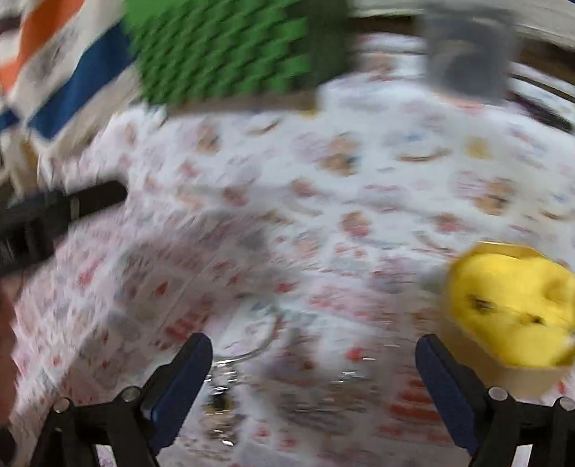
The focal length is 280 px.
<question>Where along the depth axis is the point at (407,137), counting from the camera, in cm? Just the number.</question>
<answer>18.3</answer>
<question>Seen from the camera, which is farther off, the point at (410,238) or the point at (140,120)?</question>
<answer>point at (140,120)</answer>
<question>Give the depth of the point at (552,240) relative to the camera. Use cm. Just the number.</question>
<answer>15.6</answer>
